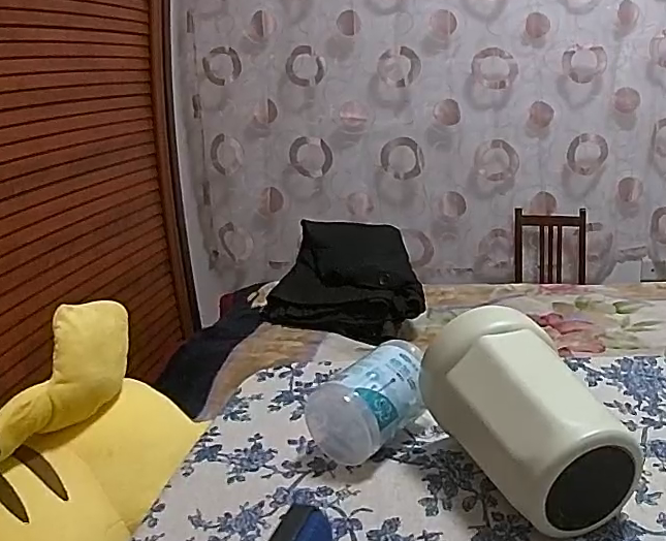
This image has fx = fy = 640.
The depth of point x=492, y=435 is 0.312 metres.
Point x=614, y=436 has a depth from the camera of 0.274 metres.
Of point x=639, y=192 and point x=195, y=350, the one farther from the camera is point x=639, y=192.
Comparing point x=317, y=64 with point x=11, y=171, the nearer to the camera is point x=11, y=171.
Point x=221, y=20 lies at roughly 2.192 metres from the camera.
